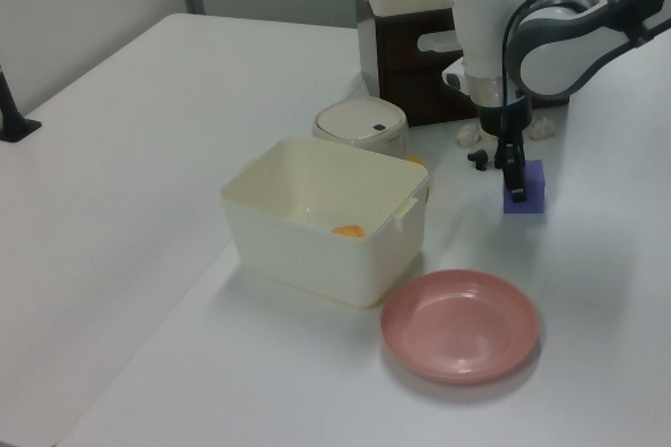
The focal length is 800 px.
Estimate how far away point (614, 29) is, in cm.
88.3
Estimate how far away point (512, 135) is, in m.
1.110
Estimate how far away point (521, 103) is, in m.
1.086
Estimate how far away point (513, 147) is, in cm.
112.2
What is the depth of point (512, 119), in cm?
109.4
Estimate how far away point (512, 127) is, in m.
1.102
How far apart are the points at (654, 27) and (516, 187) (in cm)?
32.7
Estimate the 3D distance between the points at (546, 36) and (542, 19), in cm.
3.0
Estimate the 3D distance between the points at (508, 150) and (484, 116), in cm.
5.9
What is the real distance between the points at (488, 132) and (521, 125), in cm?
4.7
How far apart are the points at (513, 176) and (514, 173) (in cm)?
0.5
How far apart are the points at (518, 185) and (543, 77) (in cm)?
24.4
